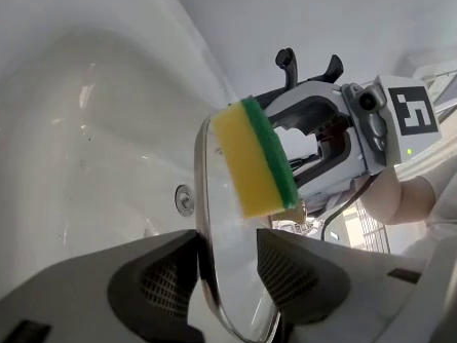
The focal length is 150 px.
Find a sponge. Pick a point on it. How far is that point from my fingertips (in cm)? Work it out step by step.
Where the fingertips would meet: at (237, 223), depth ≈ 11.0 cm
Sponge: at (262, 176), depth ≈ 8.7 cm
Forward = object depth − fingertip depth = 8.7 − 11.0 = -2.3 cm
Right of the fingertips ≈ 1.2 cm
Down from the fingertips ≈ -4.0 cm
Distance = √(forward² + right² + down²) = √((-2.3)² + 1.2² + (-4.0)²) = 4.8 cm
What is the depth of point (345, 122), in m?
0.152
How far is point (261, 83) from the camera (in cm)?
32.9
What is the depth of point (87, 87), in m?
0.100
